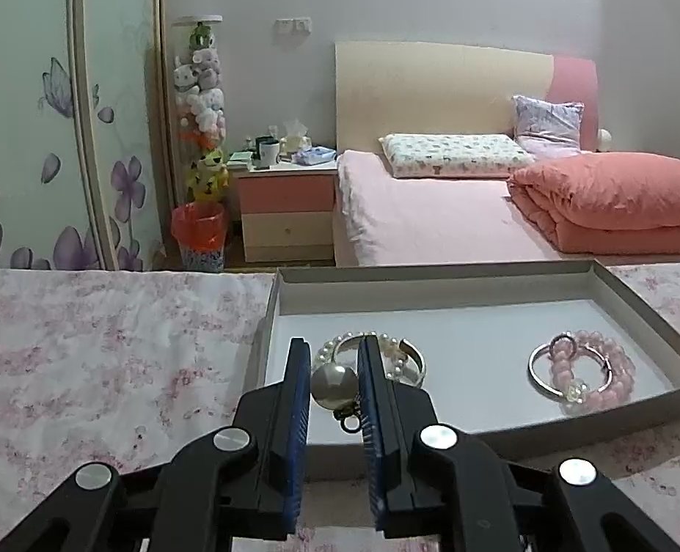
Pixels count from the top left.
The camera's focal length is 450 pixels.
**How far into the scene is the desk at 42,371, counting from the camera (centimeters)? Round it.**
Its depth is about 31 cm.

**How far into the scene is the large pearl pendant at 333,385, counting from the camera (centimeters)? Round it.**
Its depth is about 12 cm.

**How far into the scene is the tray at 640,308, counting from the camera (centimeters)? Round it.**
Its depth is about 34 cm.

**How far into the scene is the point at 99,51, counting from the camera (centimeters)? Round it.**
Its depth is about 133 cm.

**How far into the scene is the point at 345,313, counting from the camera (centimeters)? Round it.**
Its depth is about 40 cm.

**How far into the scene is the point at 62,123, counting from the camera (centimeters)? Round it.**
Its depth is about 119 cm.

